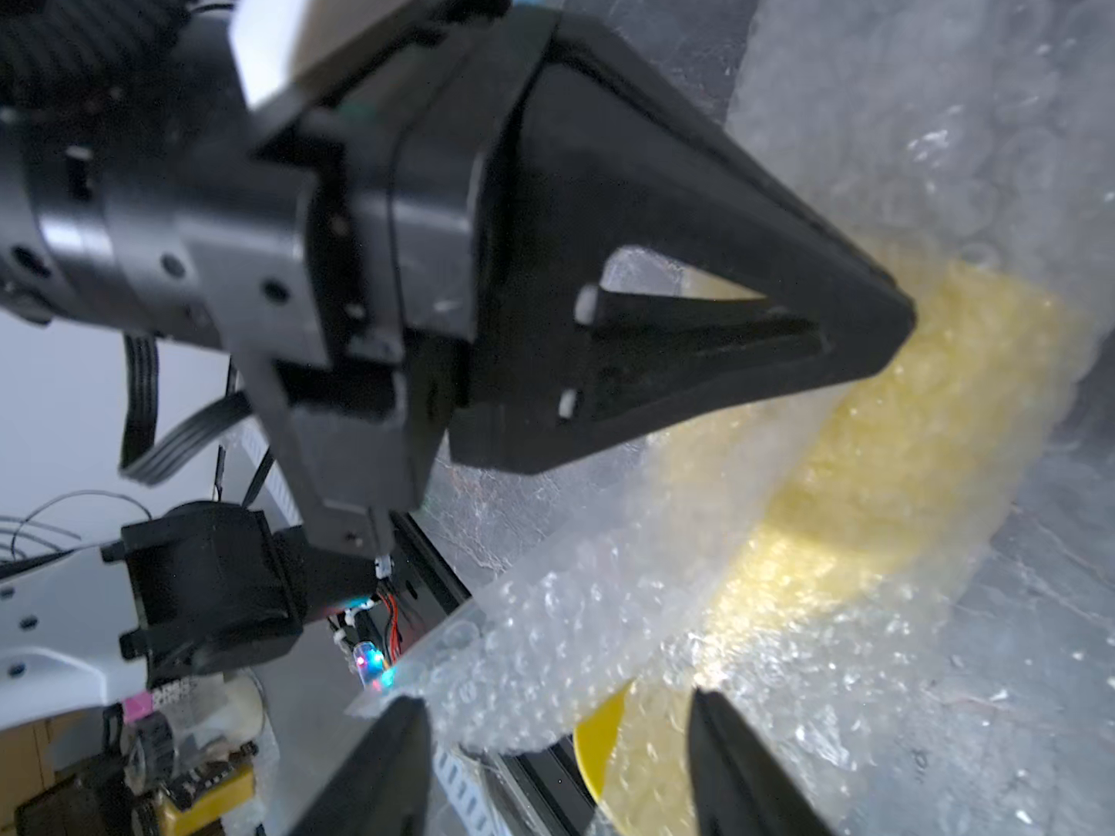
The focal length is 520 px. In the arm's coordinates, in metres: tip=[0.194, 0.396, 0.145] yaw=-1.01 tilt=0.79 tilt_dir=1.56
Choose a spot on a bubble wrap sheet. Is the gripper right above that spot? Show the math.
Bubble wrap sheet: at (997, 112)
Where the gripper would land: (680, 631)
Error right in the image: about 0.056 m
Error up in the image: about 0.101 m
Image right, in the arm's axes = (cos(yaw), sin(yaw)) = (cos(-1.01), sin(-1.01)) = (0.532, -0.847)
Image up, in the arm's axes = (-sin(yaw), cos(yaw)) = (0.847, 0.532)
Move = error right * image right + error up * image up = 0.056 * (0.532, -0.847) + 0.101 * (0.847, 0.532) = (0.115, 0.006) m
New position = tip + move = (0.194, 0.396) + (0.115, 0.006) = (0.309, 0.402) m
Distance to move = sqrt(0.115^2 + 0.006^2) = 0.115 m
Lined up (within 0.02 m)? 0.115 >= 0.02, so no
